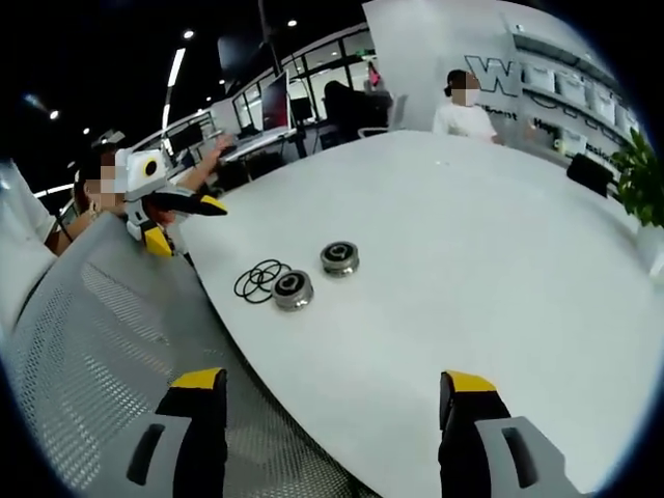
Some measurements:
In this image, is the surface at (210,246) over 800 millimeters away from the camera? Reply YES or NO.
NO
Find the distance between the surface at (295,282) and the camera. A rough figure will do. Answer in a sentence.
The range from the camera to the surface at (295,282) is 209 millimeters.
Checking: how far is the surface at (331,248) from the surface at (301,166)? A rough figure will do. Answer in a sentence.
The surface at (301,166) lies at a distance from the surface at (331,248) of about 483 millimeters.
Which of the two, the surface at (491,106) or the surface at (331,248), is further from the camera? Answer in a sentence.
Of the surface at (491,106) and the surface at (331,248), the more remote from the camera is the surface at (491,106).
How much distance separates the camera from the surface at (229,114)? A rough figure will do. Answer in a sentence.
The depth at the surface at (229,114) is 3760 millimeters.
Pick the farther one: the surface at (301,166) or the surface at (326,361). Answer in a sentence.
Of the surface at (301,166) and the surface at (326,361), the one sitting further away is the surface at (301,166).
